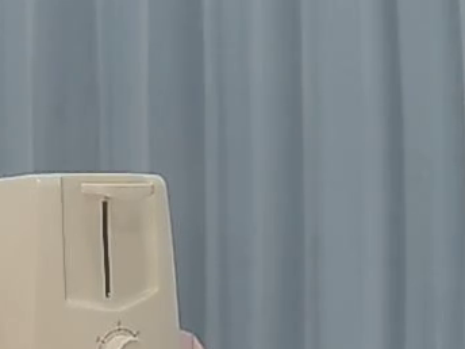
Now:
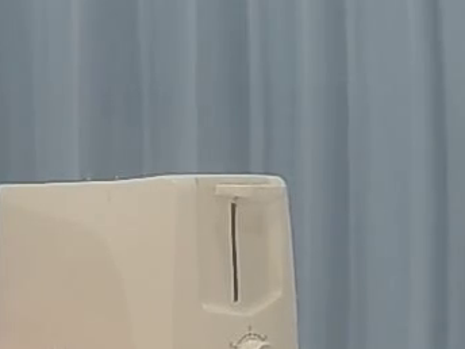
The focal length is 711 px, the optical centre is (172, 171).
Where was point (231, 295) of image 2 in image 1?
[102, 291]
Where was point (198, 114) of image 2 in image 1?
[150, 111]
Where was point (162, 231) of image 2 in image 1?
[29, 228]
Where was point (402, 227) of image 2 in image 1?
[355, 225]
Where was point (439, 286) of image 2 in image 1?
[394, 283]
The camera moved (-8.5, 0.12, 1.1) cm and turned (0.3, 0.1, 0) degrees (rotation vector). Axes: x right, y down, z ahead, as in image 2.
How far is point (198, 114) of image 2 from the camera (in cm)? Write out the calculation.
Same point in image 1: (150, 111)
Lens distortion: small
Corrected for the turn = (150, 111) rotated by (-0.3, -0.1, 0) degrees = (149, 115)
Parallax in x = 149 − 198 = -49 px
Pixels from centre = 149 − 172 = -23 px
Depth = (focal length × move right − pixels from centre × move ahead) / parallax = (711 × (-8.5) − (-23) × 1.1) / (-49) = (-6043.5 − (-25.3)) / (-49) = -6018.2 / (-49) = 122.8 cm
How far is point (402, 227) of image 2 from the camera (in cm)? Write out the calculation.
Same point in image 1: (355, 225)
Lens distortion: too large to triangulate
Depth ≈ 122.6 cm
